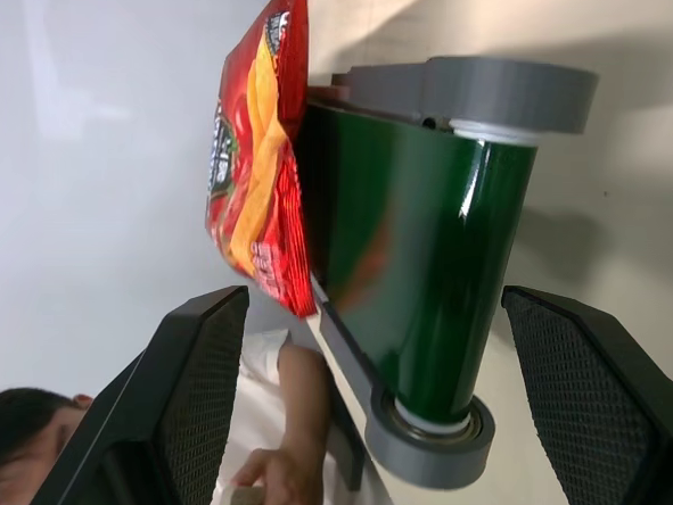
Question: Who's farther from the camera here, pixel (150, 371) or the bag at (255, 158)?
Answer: The bag at (255, 158)

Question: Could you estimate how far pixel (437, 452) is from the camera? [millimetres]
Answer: 123 millimetres

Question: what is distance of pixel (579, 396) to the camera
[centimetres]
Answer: 7.3 centimetres

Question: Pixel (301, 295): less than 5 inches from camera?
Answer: No

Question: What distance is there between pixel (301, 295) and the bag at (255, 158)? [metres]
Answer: 0.068 metres

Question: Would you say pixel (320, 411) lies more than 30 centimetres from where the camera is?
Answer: Yes

